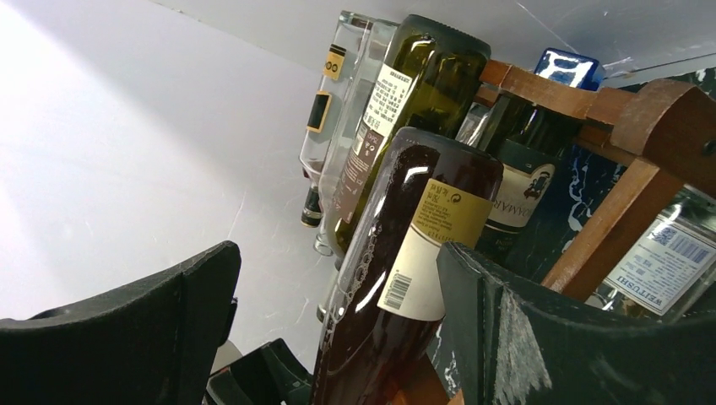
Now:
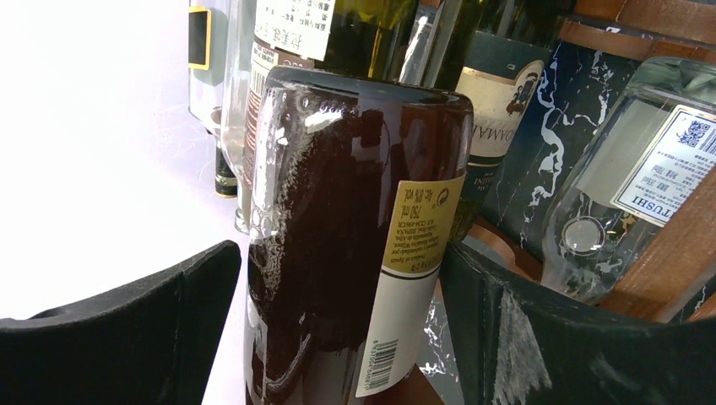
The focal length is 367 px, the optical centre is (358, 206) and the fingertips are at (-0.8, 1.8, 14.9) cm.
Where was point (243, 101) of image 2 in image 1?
[341, 158]
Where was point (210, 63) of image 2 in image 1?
[322, 129]
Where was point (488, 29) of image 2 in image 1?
[515, 138]
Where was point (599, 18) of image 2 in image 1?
[593, 142]
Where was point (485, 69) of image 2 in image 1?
[509, 163]
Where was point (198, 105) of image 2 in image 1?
[306, 155]
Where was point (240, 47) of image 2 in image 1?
[346, 122]
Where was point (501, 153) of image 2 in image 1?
[520, 224]
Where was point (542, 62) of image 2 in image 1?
[553, 165]
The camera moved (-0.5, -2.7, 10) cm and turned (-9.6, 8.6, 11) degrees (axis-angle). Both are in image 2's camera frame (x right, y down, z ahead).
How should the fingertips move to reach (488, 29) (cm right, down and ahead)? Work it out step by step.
Same point in image 1: (515, 138)
Lens distortion: small
Corrected for the turn = (515, 138) rotated by (9.6, -8.6, -11) degrees = (438, 53)
Disparity in x = 438 − 488 = -50 px
Pixels from centre = 438 − 358 = 80 px
Depth = (focal length × move right − pixels from centre × move ahead) ÷ disparity = (367 × (-0.5) − 80 × 10) ÷ (-50) = (-183.5 − 800) ÷ (-50) = -983.5 ÷ (-50) = 19.7 cm
Right of the camera = (x − centre x) × depth ÷ focal length = (488 − 358) × 19.7 ÷ 367 = 7.0 cm
Down from the camera = (y − centre y) × depth ÷ focal length = (29 − 206) × 19.7 ÷ 367 = -9.5 cm
From the fingertips = (right, down, depth) − fingertips = (7.0, -9.5, 19.7) − (-0.8, 1.8, 14.9) = (7.8, -11.3, 4.8) cm
Between the fingers? no
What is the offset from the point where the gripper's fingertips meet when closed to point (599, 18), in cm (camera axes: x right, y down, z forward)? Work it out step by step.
Same point in image 1: (593, 142)
Lens distortion: small
Corrected for the turn = (593, 142) rotated by (9.6, -8.6, -11) degrees = (510, 46)
Disparity in x = 510 − 599 = -89 px
Pixels from centre = 510 − 358 = 152 px
Depth = (focal length × move right − pixels from centre × move ahead) ÷ disparity = (367 × (-0.5) − 152 × 10) ÷ (-89) = (-183.5 − 1520) ÷ (-89) = -1703.5 ÷ (-89) = 19.1 cm
Right of the camera ≈ 12.7 cm
Down from the camera ≈ -9.9 cm
From the fingertips = (right, down, depth) − fingertips = (12.7, -9.9, 19.1) − (-0.8, 1.8, 14.9) = (13.5, -11.7, 4.2) cm
Between the fingers? no
